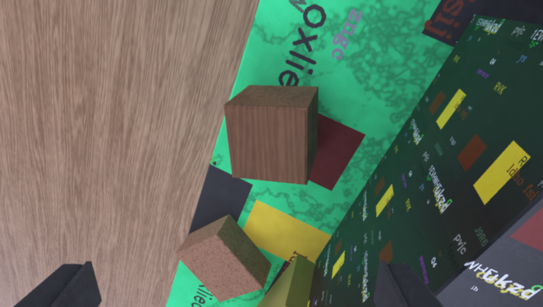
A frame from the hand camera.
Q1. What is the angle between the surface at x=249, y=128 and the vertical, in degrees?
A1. 90

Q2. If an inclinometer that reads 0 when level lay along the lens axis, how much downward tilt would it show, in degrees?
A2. 59

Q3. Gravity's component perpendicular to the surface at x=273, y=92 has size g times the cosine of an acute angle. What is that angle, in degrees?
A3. 90

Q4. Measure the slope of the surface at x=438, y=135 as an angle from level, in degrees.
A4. 90

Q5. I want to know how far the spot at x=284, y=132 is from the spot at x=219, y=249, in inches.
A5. 6

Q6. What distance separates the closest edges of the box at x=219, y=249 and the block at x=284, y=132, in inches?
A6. 3

